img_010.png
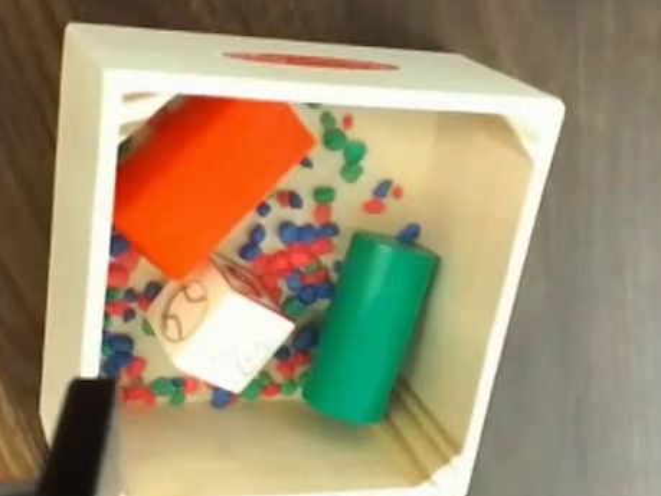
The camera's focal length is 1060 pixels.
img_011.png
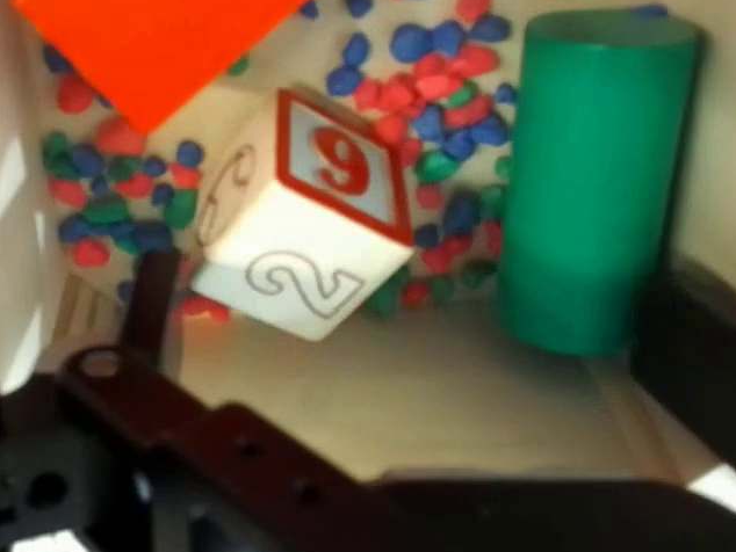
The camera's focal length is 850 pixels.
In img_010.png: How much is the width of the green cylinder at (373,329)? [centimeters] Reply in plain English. Maybe 3 centimeters.
